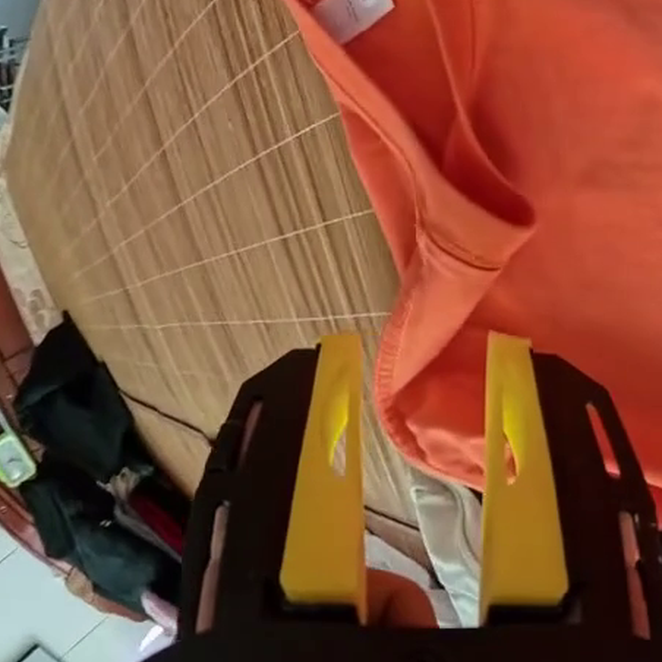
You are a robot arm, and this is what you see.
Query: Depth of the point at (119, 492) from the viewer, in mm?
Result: 1332 millimeters
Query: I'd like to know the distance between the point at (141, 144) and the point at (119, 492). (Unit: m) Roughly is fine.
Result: 1.30 meters
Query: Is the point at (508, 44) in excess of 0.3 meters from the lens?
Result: no
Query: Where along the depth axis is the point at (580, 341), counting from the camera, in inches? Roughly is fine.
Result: 7 inches
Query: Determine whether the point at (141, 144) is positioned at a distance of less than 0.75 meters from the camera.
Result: yes
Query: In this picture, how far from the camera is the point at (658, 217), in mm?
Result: 141 millimeters
